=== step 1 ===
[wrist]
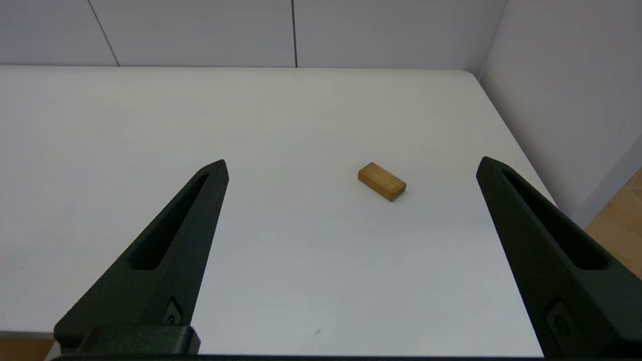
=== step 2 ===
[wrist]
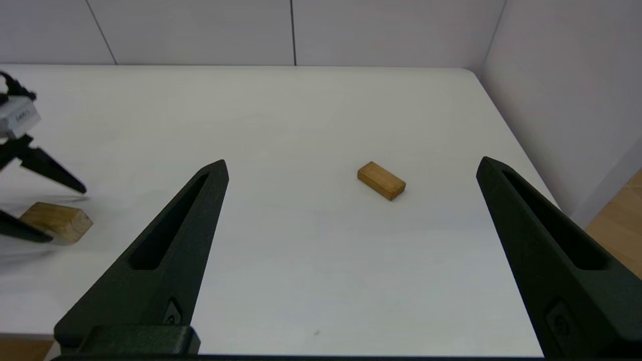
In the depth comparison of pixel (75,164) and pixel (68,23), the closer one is pixel (75,164).
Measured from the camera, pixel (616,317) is 6.3 cm away.
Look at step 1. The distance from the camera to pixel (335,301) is 29.3 cm.
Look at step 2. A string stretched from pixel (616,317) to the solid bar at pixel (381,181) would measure 33.4 cm.
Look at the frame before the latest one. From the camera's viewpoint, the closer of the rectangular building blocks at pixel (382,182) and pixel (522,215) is pixel (522,215).
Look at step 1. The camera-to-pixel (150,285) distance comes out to 7.0 cm.
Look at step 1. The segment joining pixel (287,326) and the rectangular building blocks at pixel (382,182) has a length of 19.9 cm.
